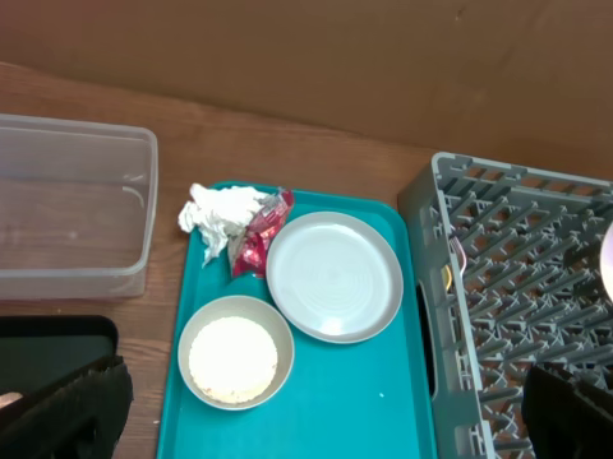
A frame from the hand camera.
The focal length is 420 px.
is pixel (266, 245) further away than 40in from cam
nope
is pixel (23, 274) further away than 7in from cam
yep
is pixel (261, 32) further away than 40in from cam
nope
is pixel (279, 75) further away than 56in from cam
nope
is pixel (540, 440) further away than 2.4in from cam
yep
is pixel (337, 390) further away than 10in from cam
yep
